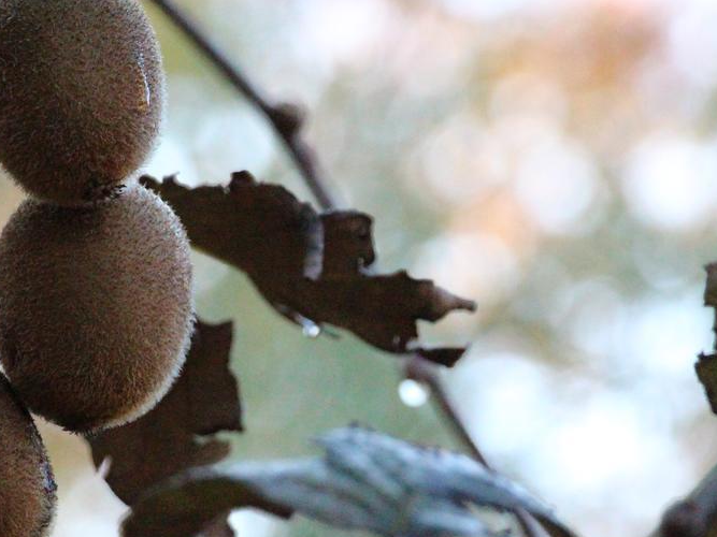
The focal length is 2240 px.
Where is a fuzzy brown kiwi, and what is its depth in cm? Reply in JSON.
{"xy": [92, 306], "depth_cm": 55.4}
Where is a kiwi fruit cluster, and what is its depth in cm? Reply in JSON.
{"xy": [44, 287], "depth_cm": 55.6}
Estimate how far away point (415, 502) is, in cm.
45.1
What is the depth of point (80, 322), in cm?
55.3
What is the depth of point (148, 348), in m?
0.558
